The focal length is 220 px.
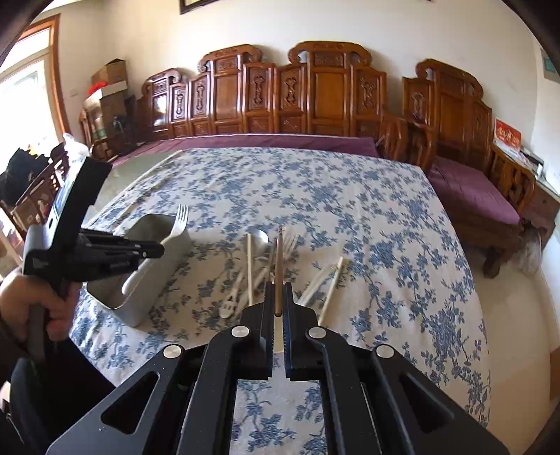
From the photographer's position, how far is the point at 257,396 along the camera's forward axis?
190 mm

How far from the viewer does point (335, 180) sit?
55.1cm

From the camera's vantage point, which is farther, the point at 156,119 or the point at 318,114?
the point at 156,119

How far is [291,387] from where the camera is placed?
7.78 inches

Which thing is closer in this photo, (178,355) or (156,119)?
(178,355)

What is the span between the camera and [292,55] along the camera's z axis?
42.22 inches

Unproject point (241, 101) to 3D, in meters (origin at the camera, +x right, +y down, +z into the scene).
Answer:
(-0.264, -0.879, 1.310)

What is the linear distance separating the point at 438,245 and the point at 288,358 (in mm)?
422

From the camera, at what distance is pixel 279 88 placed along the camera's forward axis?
1.21 metres

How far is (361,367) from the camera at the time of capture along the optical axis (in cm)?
6.4

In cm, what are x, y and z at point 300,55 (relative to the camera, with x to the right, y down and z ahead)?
(13.5, -110.7, 107.4)

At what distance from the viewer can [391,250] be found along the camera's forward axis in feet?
1.15

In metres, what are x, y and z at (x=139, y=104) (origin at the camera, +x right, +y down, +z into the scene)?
(-1.350, -1.208, 1.535)

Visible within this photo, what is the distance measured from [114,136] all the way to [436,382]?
2350 millimetres

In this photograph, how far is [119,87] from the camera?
1.33 m

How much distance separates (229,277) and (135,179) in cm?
65.4

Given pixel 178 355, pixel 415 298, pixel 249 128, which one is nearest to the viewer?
pixel 178 355

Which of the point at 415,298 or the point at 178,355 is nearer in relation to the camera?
the point at 178,355

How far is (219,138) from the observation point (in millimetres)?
1340

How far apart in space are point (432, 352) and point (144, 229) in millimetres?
544

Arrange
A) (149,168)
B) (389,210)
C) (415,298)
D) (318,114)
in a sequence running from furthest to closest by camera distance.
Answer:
(318,114), (149,168), (389,210), (415,298)

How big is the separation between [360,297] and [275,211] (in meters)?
0.25

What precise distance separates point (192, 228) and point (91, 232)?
25.8cm
